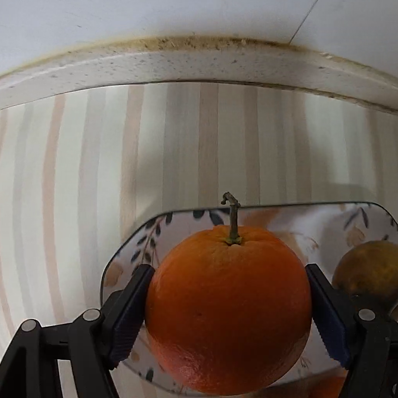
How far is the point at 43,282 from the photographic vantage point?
178mm

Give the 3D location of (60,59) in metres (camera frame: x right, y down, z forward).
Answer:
(-0.116, -0.111, 0.144)

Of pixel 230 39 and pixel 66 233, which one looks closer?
pixel 230 39

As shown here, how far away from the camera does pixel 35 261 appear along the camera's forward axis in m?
0.178

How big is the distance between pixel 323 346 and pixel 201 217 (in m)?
0.170

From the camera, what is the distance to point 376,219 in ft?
0.542

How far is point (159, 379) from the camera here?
0.495 ft

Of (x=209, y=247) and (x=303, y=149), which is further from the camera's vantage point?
(x=303, y=149)

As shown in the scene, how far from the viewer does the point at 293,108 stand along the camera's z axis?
7.50 inches

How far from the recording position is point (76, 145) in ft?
0.604

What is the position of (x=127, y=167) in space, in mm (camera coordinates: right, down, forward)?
(-58, -25, 185)

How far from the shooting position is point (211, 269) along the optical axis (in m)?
0.085

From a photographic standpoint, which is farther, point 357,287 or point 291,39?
point 291,39

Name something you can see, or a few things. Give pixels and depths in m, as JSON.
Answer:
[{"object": "apple", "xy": [374, 272], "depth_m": 0.107}, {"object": "striped tabletop", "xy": [44, 211], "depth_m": 0.181}, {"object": "speckled ledge", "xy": [186, 60], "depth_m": 0.159}, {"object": "large orange", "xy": [229, 311], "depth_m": 0.076}, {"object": "flower-patterned plate", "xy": [307, 217], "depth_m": 0.166}]

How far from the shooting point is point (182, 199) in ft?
0.607

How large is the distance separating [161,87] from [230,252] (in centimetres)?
15.9

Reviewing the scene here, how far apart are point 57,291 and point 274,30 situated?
0.911 ft

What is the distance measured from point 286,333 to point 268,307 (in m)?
0.015
